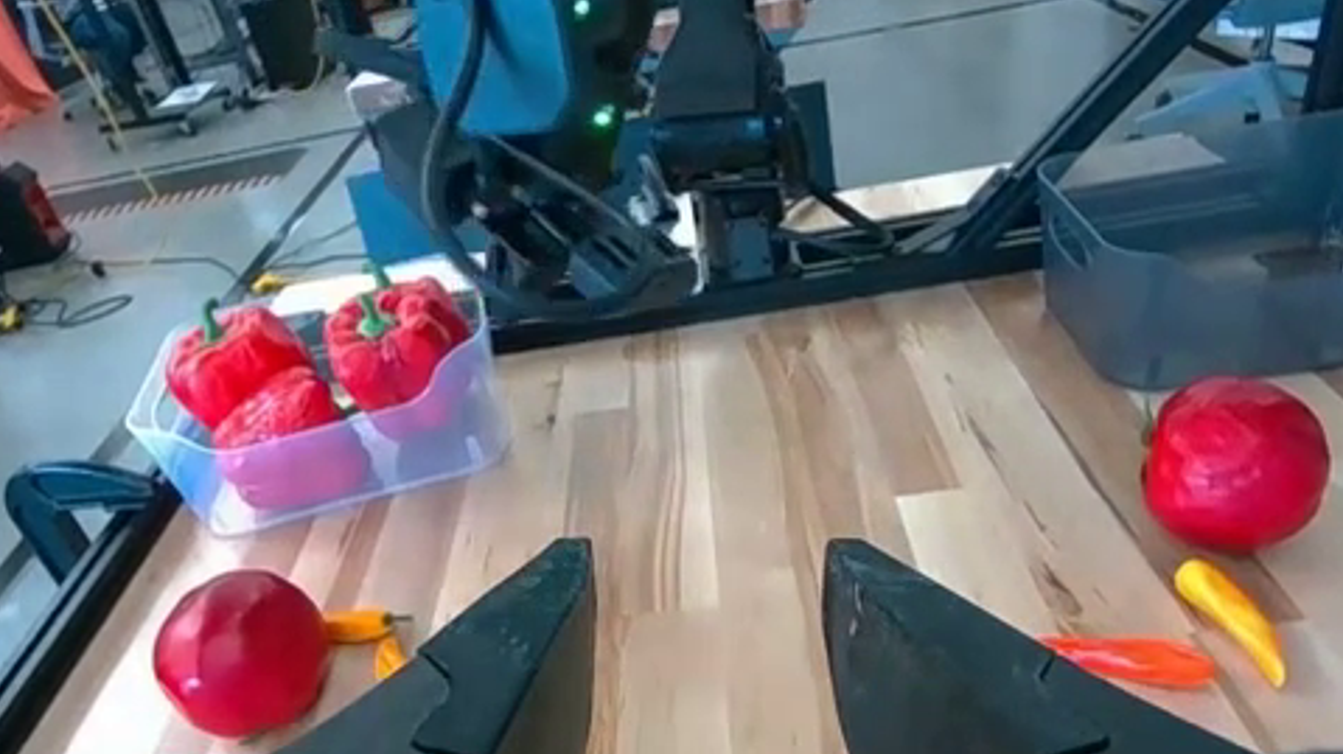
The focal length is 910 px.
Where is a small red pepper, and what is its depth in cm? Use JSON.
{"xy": [228, 354], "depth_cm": 52.4}
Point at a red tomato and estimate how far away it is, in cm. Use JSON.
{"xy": [1237, 449], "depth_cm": 34.4}
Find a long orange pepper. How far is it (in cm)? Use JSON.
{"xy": [1207, 587], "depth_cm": 34.5}
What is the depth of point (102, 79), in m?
5.135
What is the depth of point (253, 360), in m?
0.527
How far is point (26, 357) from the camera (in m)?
3.059
